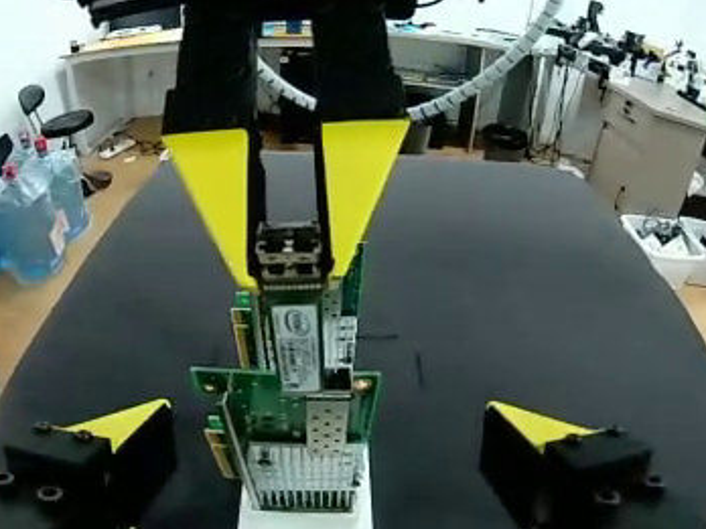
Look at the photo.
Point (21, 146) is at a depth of 61.4in.
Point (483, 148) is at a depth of 94.9in.
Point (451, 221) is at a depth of 19.9in.
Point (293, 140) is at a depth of 102.1in.
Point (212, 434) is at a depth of 6.5in.
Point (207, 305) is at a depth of 14.7in.
